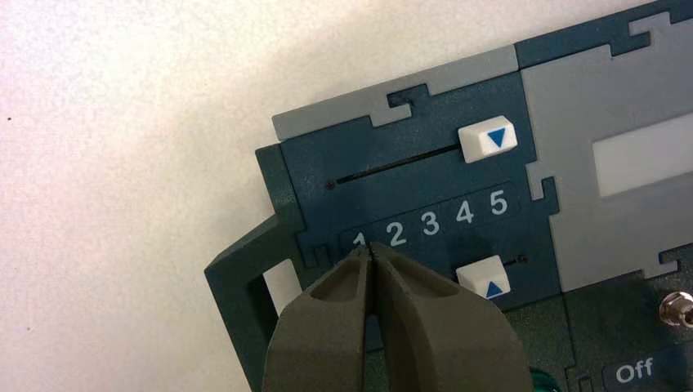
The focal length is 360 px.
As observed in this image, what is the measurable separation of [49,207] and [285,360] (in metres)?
0.24

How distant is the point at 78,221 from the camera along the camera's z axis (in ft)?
0.75

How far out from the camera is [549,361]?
16.3cm

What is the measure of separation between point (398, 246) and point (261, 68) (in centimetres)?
14.1

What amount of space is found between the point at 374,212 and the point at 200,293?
0.16 metres

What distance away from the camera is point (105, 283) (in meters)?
0.24

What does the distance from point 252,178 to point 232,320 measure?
0.10 meters

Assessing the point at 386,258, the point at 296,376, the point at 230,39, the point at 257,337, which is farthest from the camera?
the point at 230,39

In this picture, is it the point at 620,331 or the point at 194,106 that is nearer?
the point at 620,331

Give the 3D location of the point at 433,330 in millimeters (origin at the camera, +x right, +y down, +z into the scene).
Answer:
(18, 28, 74)

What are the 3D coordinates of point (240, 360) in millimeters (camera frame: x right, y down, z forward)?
(-47, 74, 159)

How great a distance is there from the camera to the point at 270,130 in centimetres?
22.3

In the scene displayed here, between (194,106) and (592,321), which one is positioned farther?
(194,106)

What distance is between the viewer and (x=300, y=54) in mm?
216

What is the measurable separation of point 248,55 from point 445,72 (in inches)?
5.14

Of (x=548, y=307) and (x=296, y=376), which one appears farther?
(x=548, y=307)

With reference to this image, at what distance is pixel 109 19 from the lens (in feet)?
0.69

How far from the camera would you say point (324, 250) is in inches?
5.86

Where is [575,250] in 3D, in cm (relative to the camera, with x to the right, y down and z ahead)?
(10.1, 2.3, 15.4)

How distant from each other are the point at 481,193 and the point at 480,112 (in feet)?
0.11

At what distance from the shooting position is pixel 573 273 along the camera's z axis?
0.510 ft

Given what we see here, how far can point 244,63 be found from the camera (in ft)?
0.71

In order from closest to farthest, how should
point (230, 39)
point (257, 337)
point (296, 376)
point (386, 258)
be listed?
point (296, 376) < point (386, 258) < point (257, 337) < point (230, 39)
